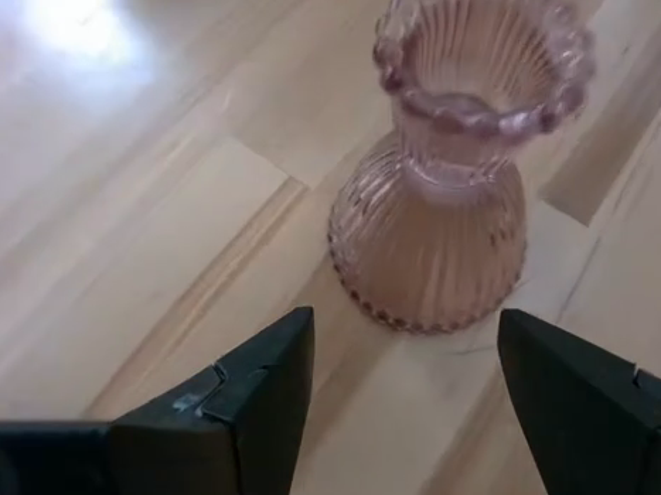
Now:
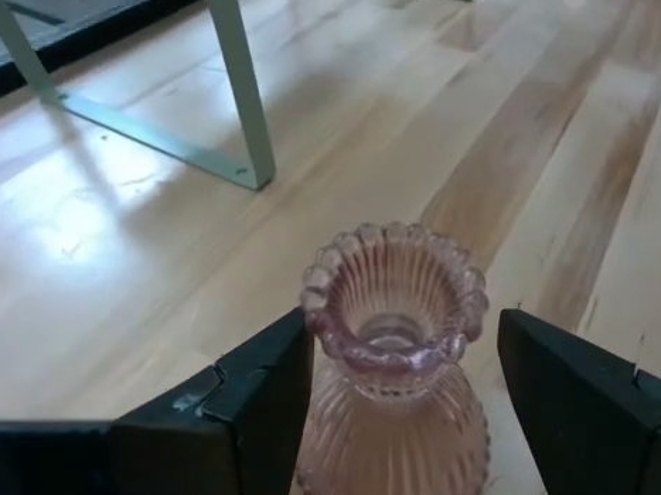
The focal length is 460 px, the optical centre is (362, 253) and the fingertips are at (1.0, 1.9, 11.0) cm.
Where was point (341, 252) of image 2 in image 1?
[420, 1]
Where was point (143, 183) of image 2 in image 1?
out of view
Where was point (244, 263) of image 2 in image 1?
[280, 47]
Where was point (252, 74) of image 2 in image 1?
out of view
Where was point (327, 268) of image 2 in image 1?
[404, 18]
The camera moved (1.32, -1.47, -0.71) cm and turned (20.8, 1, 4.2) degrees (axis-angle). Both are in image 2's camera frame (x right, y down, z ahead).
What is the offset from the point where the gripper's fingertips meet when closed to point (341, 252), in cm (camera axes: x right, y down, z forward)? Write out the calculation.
In image 1: (420, 1)
Lens distortion: small
With the camera's turn undone = (420, 1) rotated by (-20.8, -1, -4.2) degrees = (395, 186)
Shift in y = 186 - 252 = -66 px
Pixels from centre = 186 - 253 = -67 px
Depth = (focal length * move down - pixels from centre * move ahead) / shift = (460 * (-1.47) - (-67) * (-0.71)) / (-66) = (-676.2 - 47.57) / (-66) = -723.77 / (-66) = 11.0 cm
Right of the camera = (x - centre x) * depth / focal length = (341 - 362) * 11.0 / 460 = -0.5 cm
Down from the camera = (y - centre y) * depth / focal length = (252 - 253) * 11.0 / 460 = 0.0 cm
Offset = (right, down, depth) - fingertips = (-0.5, 0.0, 11.0) - (1.0, 1.9, 11.0) = (-1.5, -1.9, 0.0) cm
Would closing now pinch that exact spot? maybe
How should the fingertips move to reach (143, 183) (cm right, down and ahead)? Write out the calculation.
In image 1: out of view, so can't triangulate
Estimated depth ~ 26.5 cm
Right of the camera = (x - centre x) * depth / focal length = (143 - 362) * 26.5 / 460 = -12.6 cm
Down from the camera = (y - centre y) * depth / focal length = (183 - 253) * 26.5 / 460 = -4.0 cm
Offset = (right, down, depth) - fingertips = (-12.6, -4.0, 26.5) - (1.0, 1.9, 11.0) = (-13.6, -5.9, 15.5) cm
Would closing now pinch that exact spot? no
